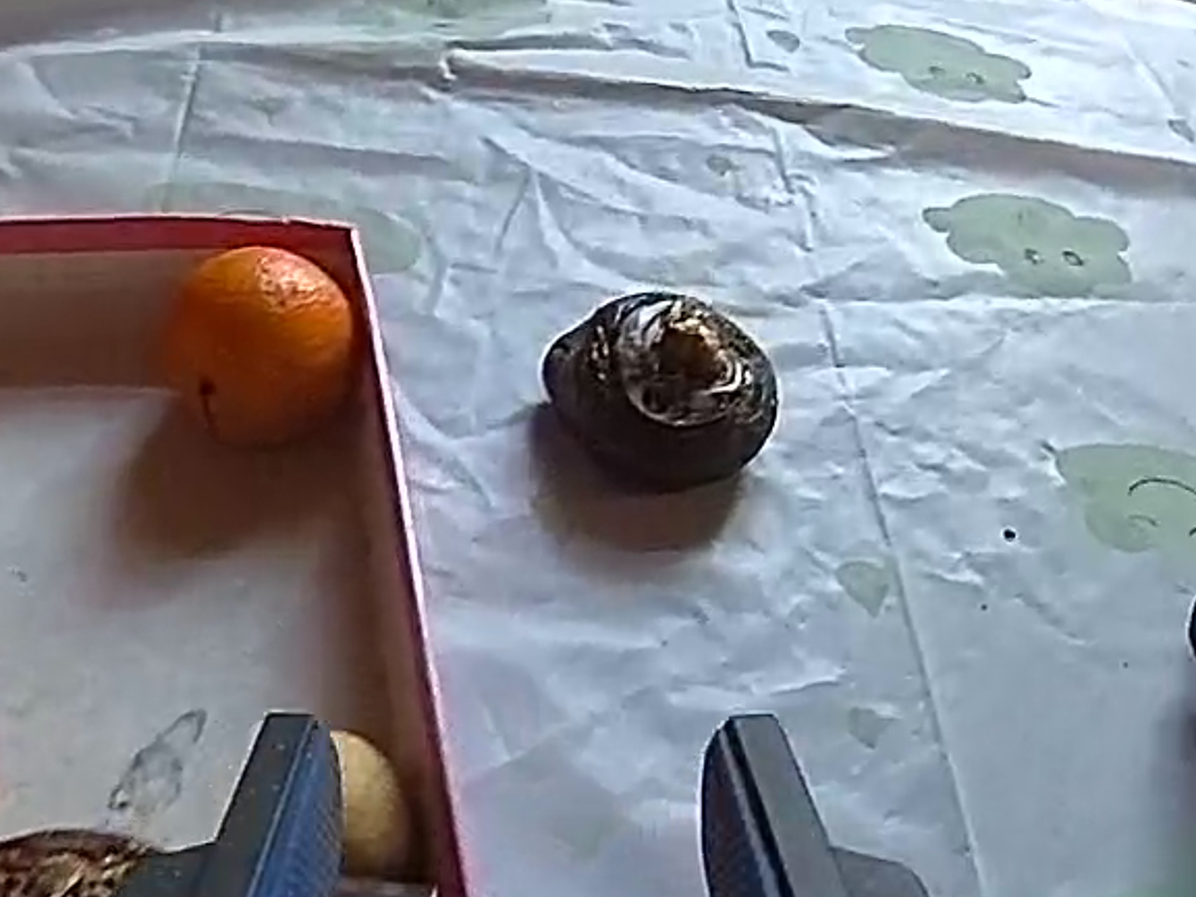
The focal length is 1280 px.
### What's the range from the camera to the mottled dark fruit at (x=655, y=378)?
260 millimeters

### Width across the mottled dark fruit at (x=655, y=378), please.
42 millimeters

